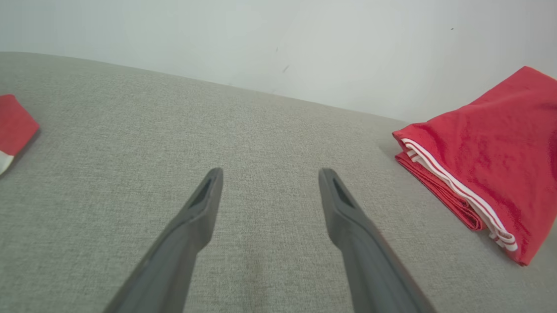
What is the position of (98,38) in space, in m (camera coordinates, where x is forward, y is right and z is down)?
(0.438, -0.348, -0.228)

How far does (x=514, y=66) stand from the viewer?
695mm

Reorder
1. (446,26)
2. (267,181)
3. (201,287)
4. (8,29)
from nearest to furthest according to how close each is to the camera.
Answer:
1. (201,287)
2. (267,181)
3. (8,29)
4. (446,26)

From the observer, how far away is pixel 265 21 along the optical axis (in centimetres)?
49.0

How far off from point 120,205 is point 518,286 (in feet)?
1.13

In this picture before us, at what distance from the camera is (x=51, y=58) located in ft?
0.95

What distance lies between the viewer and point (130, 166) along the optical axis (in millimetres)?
184

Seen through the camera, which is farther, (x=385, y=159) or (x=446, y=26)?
(x=446, y=26)

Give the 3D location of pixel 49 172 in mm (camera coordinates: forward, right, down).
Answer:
(159, -162, 12)

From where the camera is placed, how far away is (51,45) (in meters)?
0.42

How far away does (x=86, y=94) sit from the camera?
0.24m

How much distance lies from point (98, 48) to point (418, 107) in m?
0.81

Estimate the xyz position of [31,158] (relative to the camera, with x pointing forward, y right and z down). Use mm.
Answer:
(163, -181, 2)

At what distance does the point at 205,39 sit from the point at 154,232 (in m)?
0.45

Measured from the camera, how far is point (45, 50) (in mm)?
426

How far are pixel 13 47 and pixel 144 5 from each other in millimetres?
267

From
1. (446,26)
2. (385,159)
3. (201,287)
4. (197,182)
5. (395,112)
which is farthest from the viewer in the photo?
(395,112)

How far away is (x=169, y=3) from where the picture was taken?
0.43m

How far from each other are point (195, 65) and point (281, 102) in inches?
10.01

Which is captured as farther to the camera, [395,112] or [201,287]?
[395,112]

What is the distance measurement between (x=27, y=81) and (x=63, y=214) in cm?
20.0

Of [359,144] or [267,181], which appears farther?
[359,144]

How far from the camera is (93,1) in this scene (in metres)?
0.40
